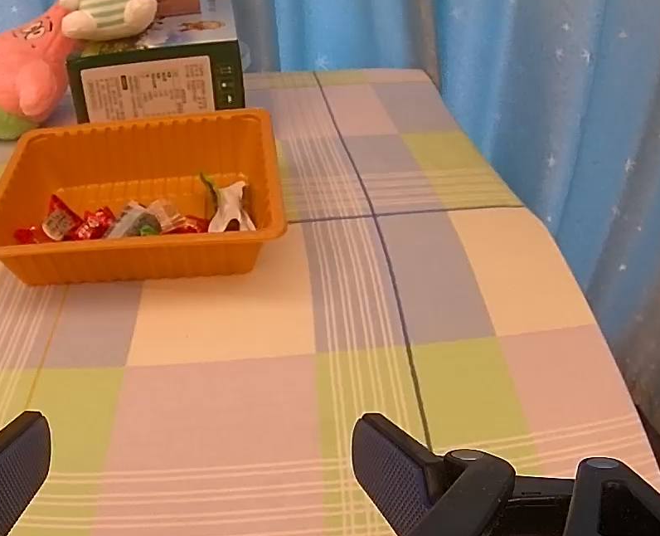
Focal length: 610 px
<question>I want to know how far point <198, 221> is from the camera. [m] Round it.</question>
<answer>0.57</answer>
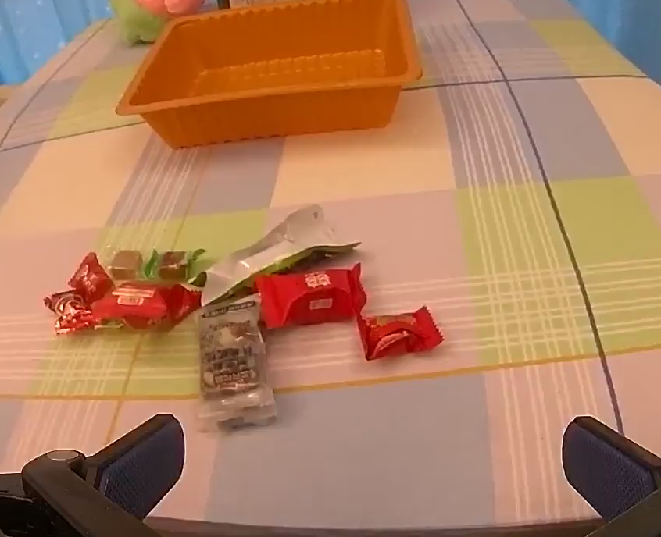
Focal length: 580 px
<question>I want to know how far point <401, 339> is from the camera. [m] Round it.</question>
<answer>0.33</answer>
